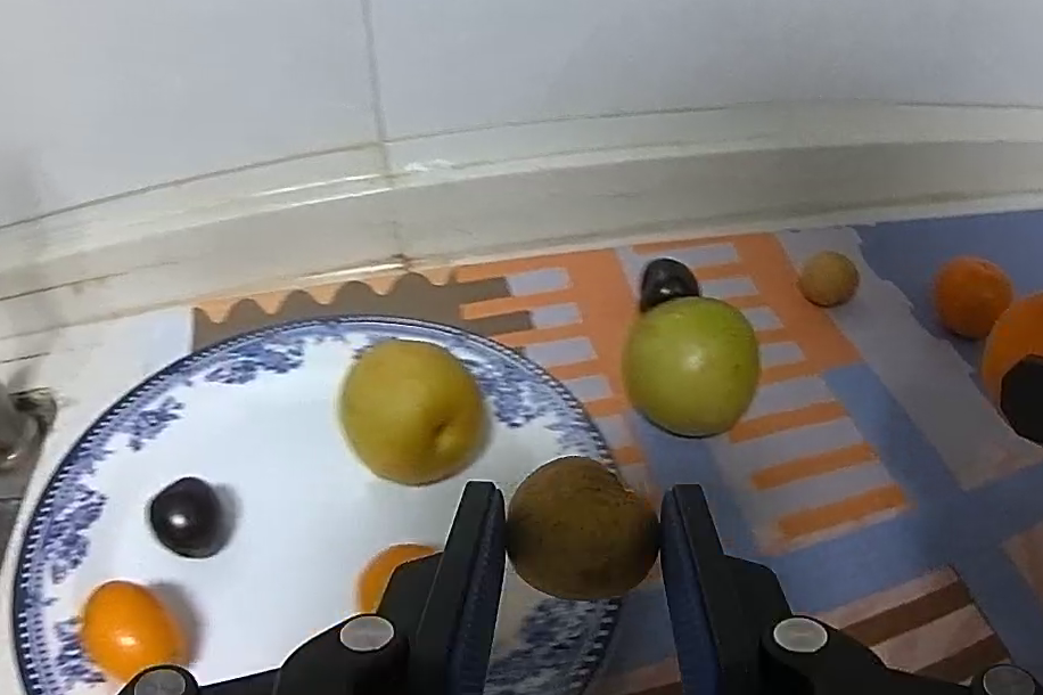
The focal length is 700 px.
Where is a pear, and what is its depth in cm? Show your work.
Pixel: (410, 408)
Edge pixels: (378, 343), (444, 479)
Apparent span = √((444 - 378)² + (479 - 343)²) = 151 px
Physical span ≈ 4.9 cm
Depth = focal length × physical span / apparent span = 700 × 4.9 / 151 = 22.7 cm
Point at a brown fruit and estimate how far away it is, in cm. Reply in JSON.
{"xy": [583, 526], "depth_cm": 11.3}
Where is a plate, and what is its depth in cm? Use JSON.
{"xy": [79, 465], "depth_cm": 21.7}
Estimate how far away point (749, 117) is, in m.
0.365
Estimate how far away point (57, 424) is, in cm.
25.6
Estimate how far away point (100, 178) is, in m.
0.291
